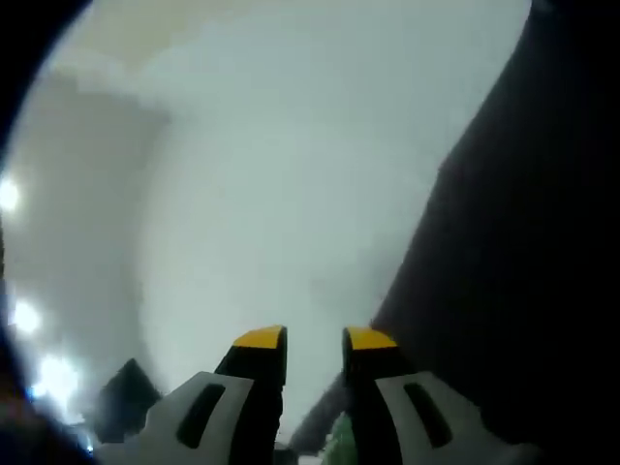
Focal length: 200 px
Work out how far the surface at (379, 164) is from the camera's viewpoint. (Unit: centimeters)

57.0 cm

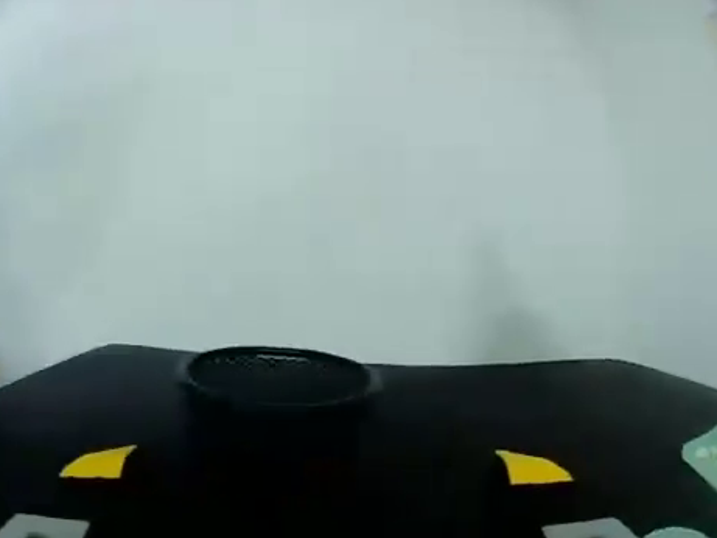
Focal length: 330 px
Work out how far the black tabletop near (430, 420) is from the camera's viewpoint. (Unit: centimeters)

31.5 cm

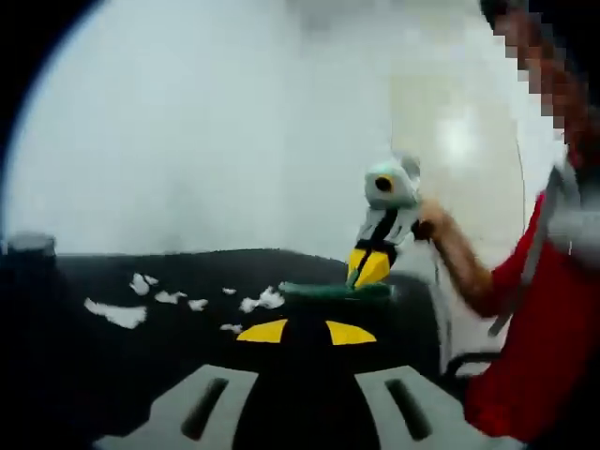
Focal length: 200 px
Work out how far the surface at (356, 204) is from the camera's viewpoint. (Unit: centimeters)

78.4 cm

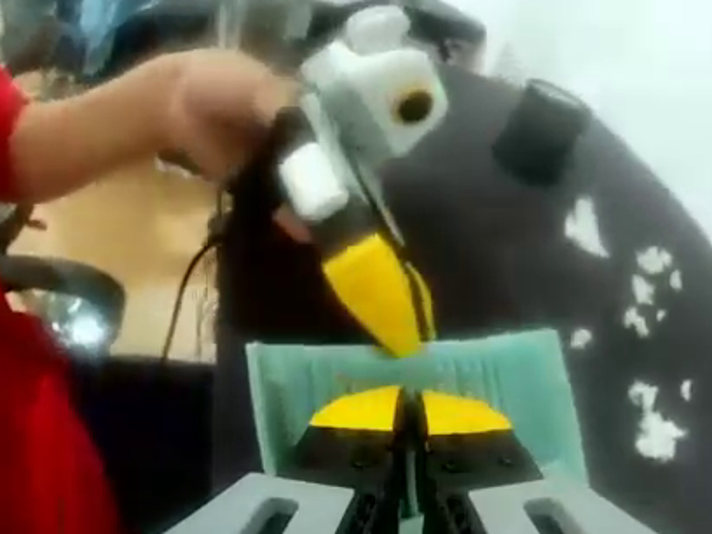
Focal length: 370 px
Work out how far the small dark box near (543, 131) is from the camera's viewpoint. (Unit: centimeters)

35.5 cm

